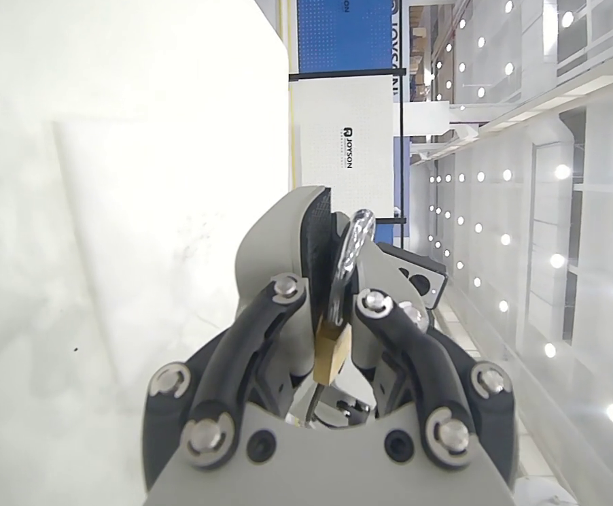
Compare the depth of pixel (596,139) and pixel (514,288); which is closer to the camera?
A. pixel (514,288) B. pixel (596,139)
B
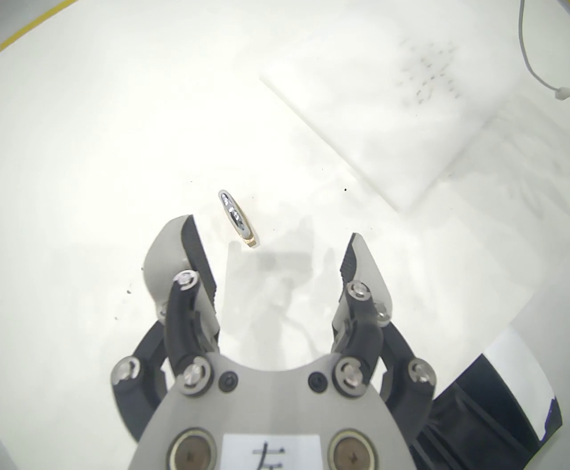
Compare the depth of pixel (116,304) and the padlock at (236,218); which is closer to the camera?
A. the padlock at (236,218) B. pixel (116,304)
A
